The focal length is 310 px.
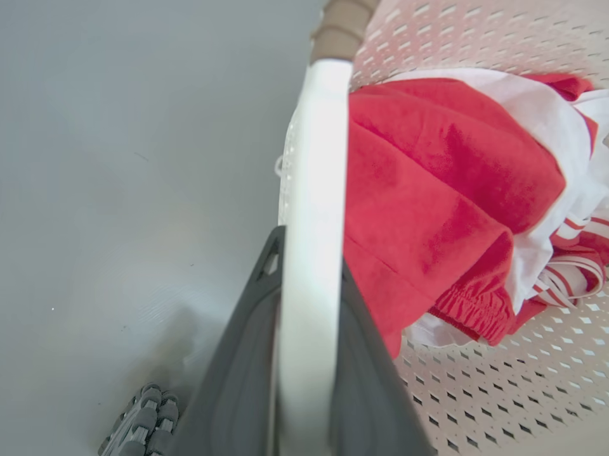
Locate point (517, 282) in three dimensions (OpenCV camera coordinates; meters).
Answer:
(0.120, 0.031, 0.178)

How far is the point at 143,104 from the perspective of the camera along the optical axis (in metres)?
0.219

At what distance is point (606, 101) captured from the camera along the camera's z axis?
0.631ft

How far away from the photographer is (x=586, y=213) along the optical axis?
20.5 cm

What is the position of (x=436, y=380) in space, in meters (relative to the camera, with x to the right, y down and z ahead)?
(0.082, 0.095, 0.197)

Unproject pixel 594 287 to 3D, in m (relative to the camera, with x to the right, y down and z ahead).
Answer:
(0.206, 0.042, 0.222)

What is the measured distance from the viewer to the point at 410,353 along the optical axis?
0.212m

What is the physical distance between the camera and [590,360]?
0.643 ft

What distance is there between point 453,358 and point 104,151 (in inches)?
11.35

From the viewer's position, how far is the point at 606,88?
19.2 cm

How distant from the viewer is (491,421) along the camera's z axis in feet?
0.570

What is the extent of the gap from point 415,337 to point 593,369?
0.105 meters

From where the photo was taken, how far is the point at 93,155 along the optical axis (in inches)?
8.65

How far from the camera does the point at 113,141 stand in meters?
0.220
